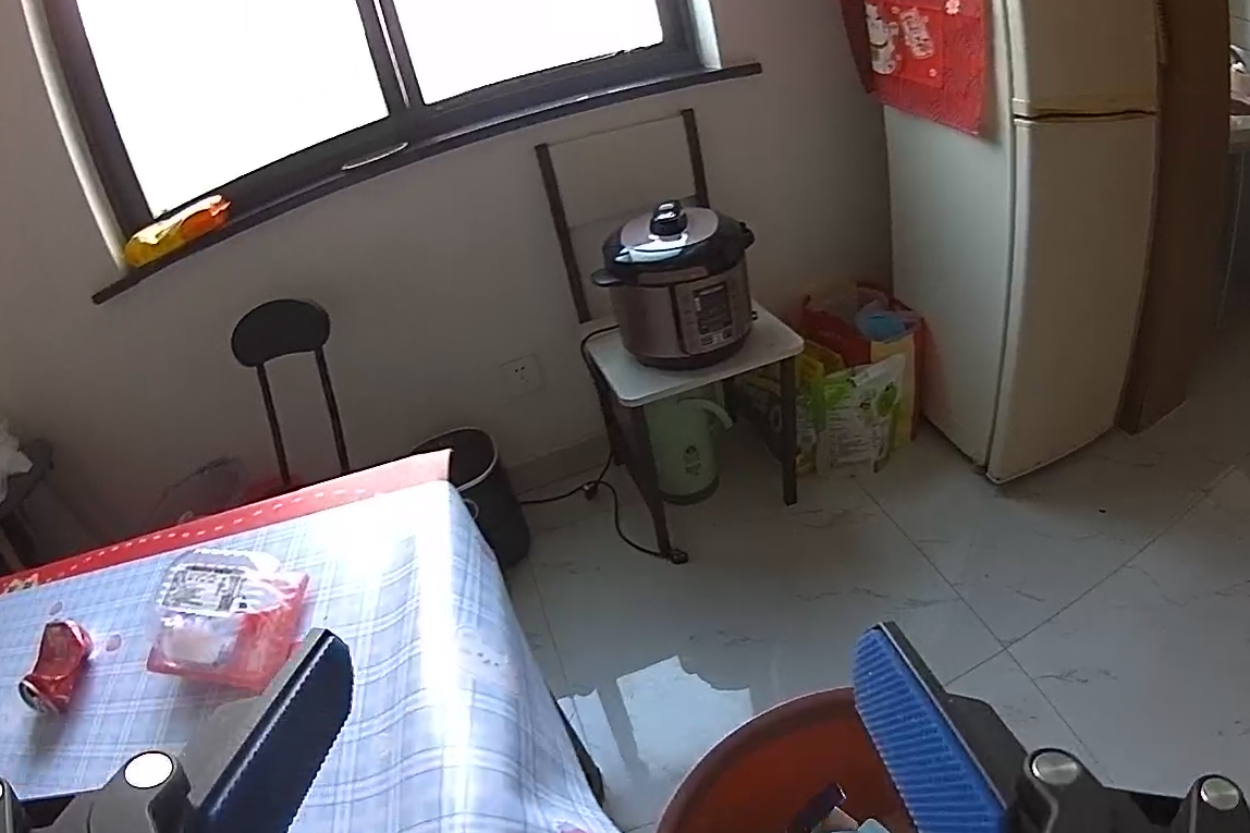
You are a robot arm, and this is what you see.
<question>How wide does the pressure cooker measure? Roughly is fine. Reply in plain English.</question>
<answer>Somewhere near 29 cm.</answer>
<question>Tell me the distance between the fridge at (1022, 229) and the round terracotta pot at (750, 784). Roughly is fine. Reply in plain English.</question>
<answer>That's roughly 112 cm.</answer>
<question>Which has the lower depth value, the round terracotta pot or the pressure cooker? Reply in plain English.</question>
<answer>The closer one is the round terracotta pot.</answer>
